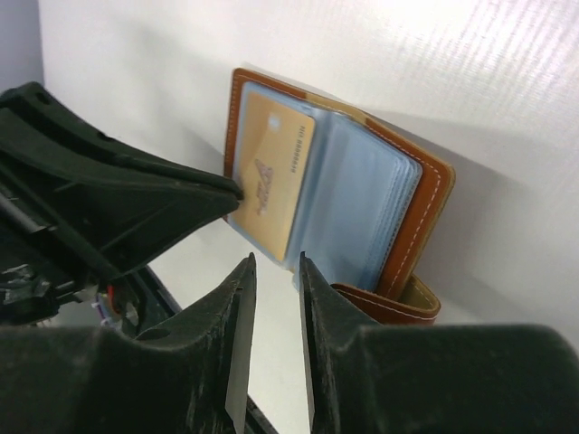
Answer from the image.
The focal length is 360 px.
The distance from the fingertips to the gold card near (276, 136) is 7 centimetres.
